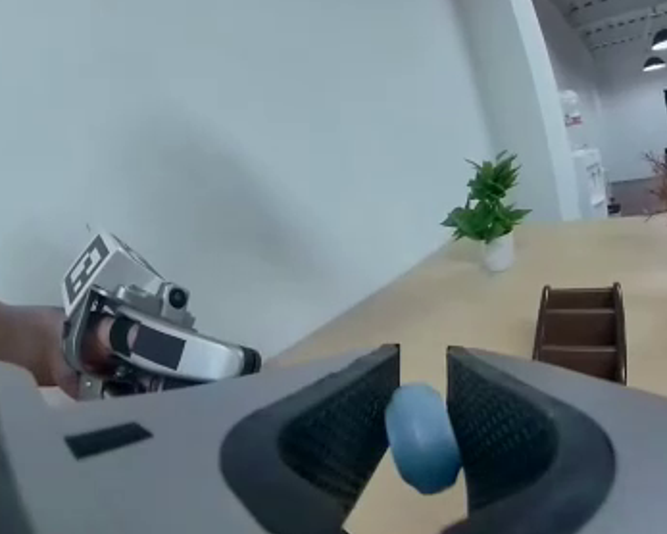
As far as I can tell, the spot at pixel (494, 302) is 53.6 cm from the camera.
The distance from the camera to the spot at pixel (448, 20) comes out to 86.8 cm.
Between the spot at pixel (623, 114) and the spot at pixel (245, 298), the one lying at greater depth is the spot at pixel (623, 114).
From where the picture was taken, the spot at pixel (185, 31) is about 52.5 cm away.
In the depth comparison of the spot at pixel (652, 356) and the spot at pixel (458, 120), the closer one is the spot at pixel (652, 356).
